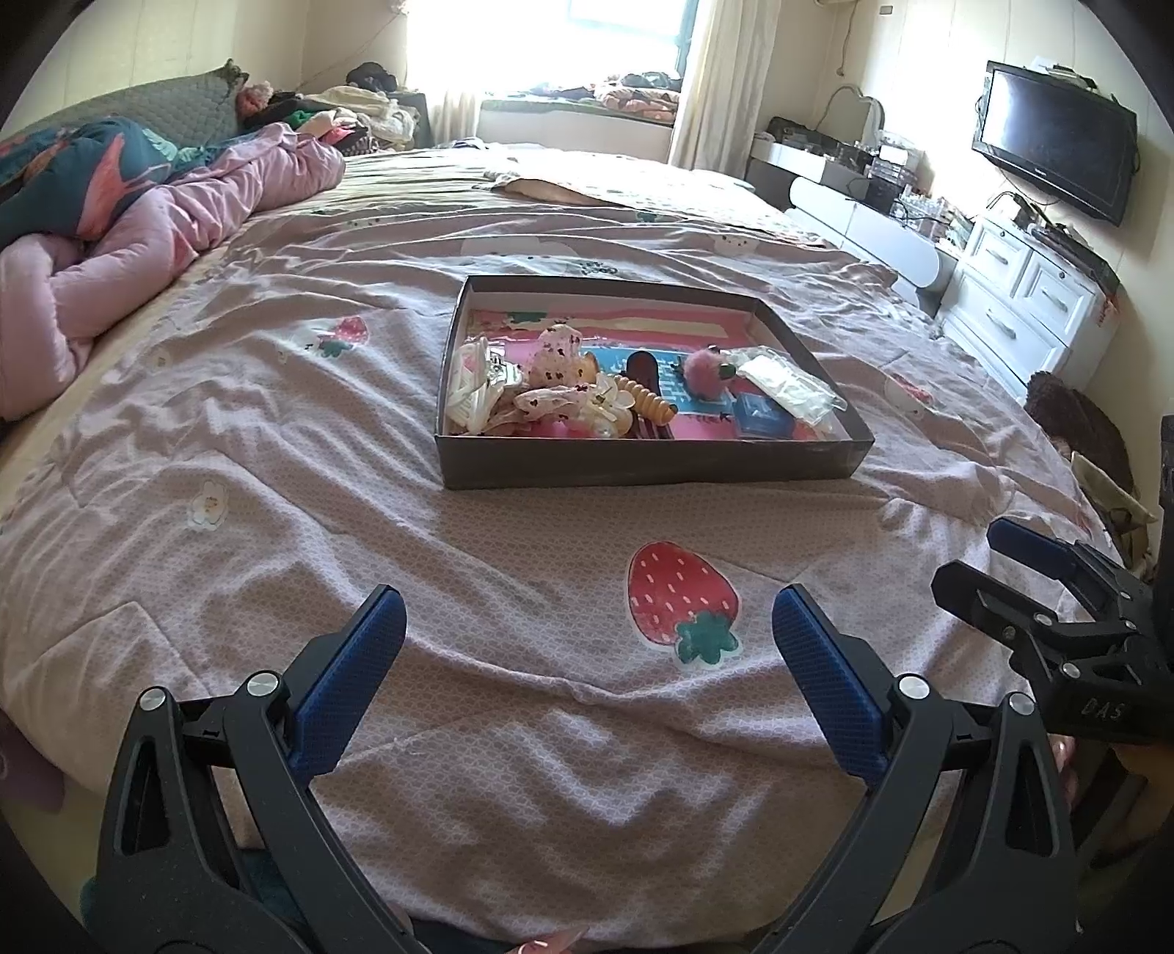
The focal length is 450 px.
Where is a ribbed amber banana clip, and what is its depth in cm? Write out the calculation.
Pixel: (650, 400)
Edge pixels: (616, 384), (670, 421)
Apparent size = sqrt((670 - 616)**2 + (421 - 384)**2) = 65 px
Physical size ~ 4.4 cm
Distance = focal length * physical size / apparent size = 450 * 4.4 / 65 = 30.5 cm
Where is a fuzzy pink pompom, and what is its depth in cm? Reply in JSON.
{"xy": [705, 370], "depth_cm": 32.7}
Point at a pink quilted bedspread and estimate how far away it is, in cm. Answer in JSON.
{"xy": [294, 528], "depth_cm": 19.8}
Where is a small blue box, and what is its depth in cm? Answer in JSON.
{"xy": [764, 420], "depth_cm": 30.2}
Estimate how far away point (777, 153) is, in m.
1.976
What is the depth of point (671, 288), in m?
0.418
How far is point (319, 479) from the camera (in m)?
0.227
